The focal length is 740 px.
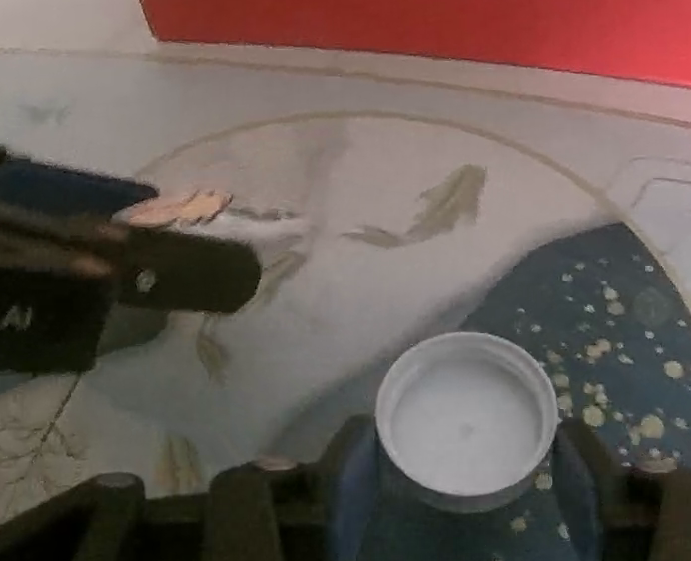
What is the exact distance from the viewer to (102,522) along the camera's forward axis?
3.24 inches

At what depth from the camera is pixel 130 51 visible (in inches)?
12.96

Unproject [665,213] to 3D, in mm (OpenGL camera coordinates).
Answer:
(105, 22, -228)

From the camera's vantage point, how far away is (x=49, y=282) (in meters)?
0.109

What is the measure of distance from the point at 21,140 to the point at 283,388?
0.182 metres

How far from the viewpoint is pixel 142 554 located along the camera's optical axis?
0.086 meters

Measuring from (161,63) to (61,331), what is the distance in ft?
0.768

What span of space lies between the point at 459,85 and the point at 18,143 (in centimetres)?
19.3

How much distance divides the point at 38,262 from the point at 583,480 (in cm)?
8.9

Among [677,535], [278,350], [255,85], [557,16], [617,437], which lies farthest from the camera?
[255,85]

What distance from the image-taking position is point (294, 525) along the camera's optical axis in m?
0.094

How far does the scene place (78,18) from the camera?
0.358m

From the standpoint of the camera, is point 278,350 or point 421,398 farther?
point 278,350

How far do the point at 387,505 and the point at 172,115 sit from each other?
18.4 cm

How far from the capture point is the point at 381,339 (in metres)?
0.218

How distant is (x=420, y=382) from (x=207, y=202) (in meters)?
0.071

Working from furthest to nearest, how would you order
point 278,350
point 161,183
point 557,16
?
1. point 161,183
2. point 557,16
3. point 278,350

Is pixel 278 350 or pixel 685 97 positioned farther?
pixel 685 97

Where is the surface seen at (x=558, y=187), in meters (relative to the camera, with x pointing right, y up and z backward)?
(0.071, 0.032, -0.242)

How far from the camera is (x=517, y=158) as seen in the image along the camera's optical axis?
9.91 inches

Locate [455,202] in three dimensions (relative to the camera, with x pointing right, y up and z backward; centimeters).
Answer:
(3.6, 2.6, -24.5)

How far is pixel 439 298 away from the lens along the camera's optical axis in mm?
223

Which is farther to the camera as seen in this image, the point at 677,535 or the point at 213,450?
the point at 213,450
